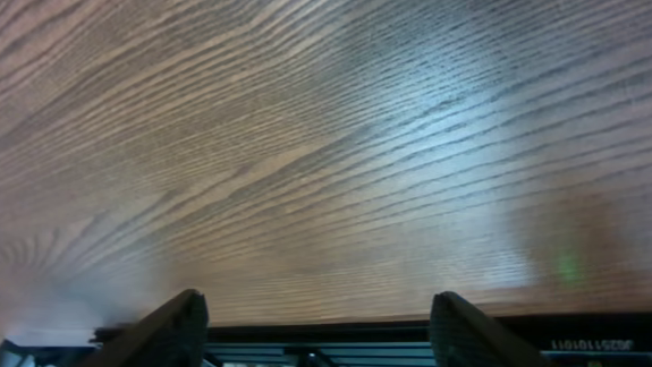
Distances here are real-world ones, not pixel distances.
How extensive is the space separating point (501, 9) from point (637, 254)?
17.2 cm

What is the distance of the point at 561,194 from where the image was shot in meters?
0.195

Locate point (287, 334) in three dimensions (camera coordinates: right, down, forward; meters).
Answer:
(-0.041, 0.161, 0.392)

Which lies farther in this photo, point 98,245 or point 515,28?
point 98,245

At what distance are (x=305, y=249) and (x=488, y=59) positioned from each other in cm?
18.7

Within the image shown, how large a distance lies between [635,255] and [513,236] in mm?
66

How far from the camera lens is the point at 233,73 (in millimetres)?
184

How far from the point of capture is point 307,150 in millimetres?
211

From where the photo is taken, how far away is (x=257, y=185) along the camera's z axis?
0.242 meters

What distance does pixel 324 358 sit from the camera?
0.392 m

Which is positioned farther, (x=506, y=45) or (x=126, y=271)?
(x=126, y=271)

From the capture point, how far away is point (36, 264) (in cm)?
43.5

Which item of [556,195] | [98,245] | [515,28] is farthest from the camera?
[98,245]

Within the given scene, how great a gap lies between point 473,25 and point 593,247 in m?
0.158

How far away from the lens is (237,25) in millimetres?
165

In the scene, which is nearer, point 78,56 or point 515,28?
point 515,28

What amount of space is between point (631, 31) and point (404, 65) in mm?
82

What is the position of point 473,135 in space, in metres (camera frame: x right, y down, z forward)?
(0.072, -0.024, 0.181)

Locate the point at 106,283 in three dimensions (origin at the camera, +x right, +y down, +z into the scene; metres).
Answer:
(-0.261, 0.119, 0.430)

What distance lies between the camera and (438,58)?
157 mm

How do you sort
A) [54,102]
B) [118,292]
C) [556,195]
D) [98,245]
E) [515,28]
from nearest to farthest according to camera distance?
1. [515,28]
2. [556,195]
3. [54,102]
4. [98,245]
5. [118,292]

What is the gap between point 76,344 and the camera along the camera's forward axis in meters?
0.687

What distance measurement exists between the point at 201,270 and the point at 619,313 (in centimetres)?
32.8
